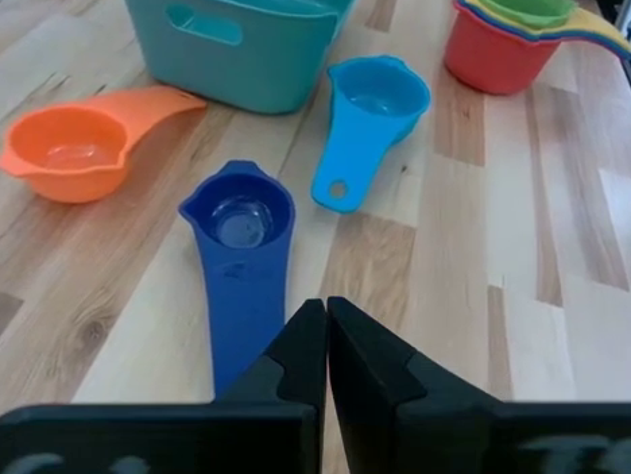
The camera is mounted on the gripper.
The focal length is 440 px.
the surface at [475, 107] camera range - 36 cm
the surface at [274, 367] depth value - 7 cm
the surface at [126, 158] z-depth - 22 cm
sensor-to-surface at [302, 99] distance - 30 cm
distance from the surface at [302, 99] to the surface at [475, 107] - 15 cm
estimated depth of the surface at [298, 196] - 27 cm
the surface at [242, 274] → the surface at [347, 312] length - 11 cm
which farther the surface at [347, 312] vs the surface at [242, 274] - the surface at [242, 274]
